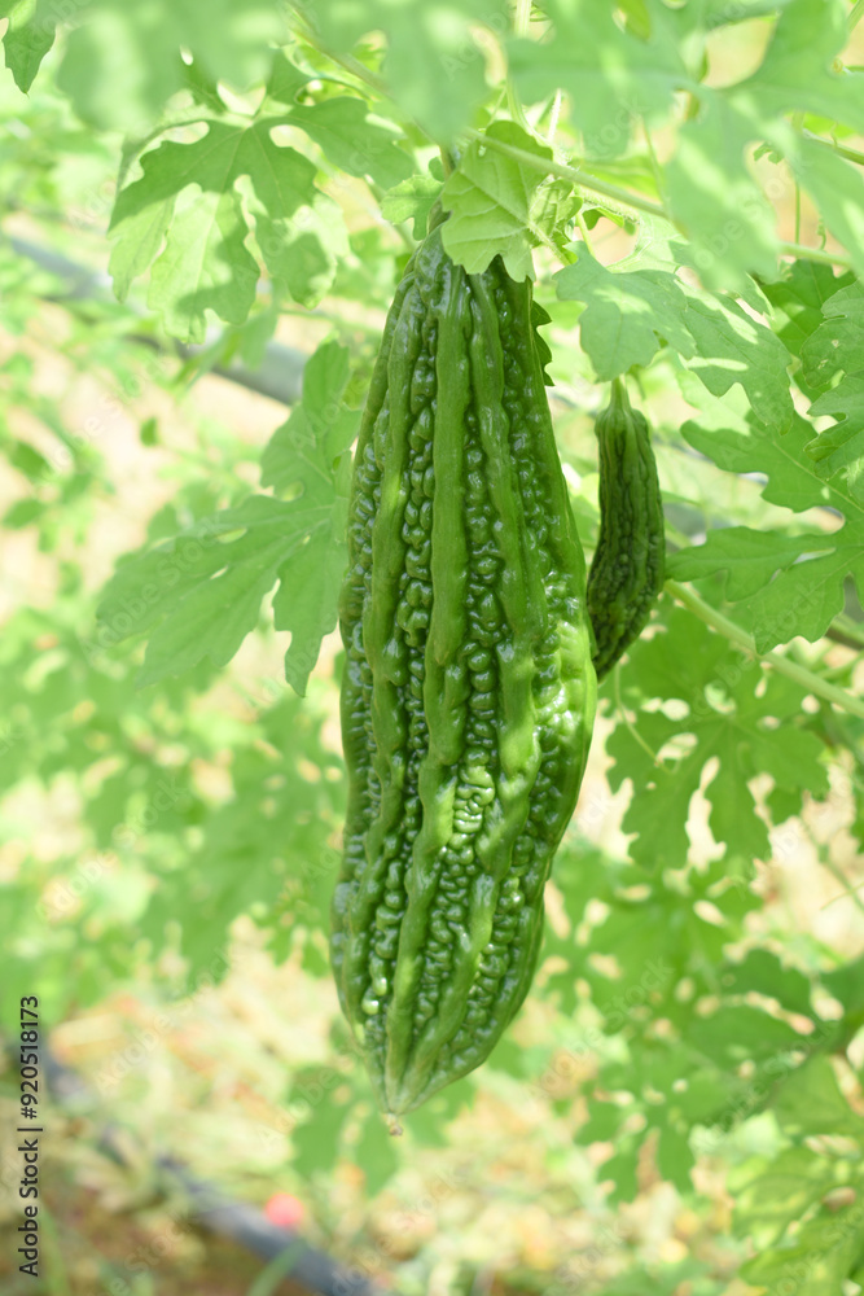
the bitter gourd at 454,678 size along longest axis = 23.1 cm.
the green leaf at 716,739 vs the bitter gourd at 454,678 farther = The green leaf.
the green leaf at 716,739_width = 7.5 cm.
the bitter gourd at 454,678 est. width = 6.5 cm.
